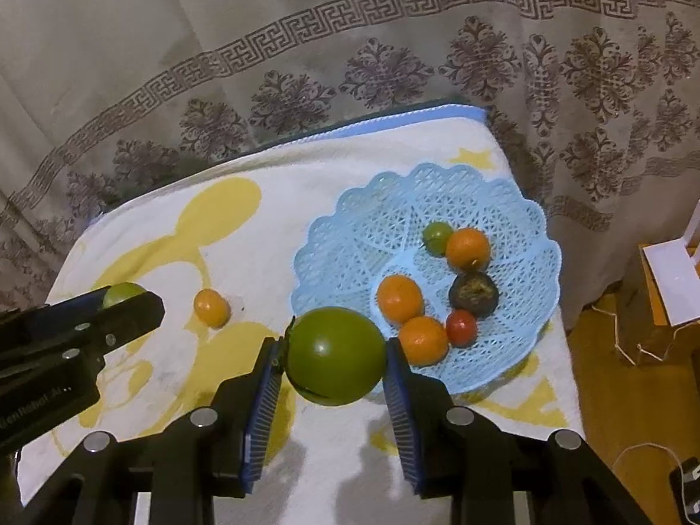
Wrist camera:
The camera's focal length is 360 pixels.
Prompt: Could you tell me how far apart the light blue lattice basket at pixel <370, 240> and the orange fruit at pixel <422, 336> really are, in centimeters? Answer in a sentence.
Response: The direct distance between the light blue lattice basket at pixel <370, 240> and the orange fruit at pixel <422, 336> works out to 12.2 centimeters.

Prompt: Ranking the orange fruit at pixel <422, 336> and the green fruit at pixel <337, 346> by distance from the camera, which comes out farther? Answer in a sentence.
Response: Measured from the camera, the farther of the orange fruit at pixel <422, 336> and the green fruit at pixel <337, 346> is the orange fruit.

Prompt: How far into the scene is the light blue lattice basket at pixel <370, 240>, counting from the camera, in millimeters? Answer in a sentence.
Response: The z-distance from the camera to the light blue lattice basket at pixel <370, 240> is 346 millimeters.

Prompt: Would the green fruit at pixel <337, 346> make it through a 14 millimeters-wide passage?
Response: no

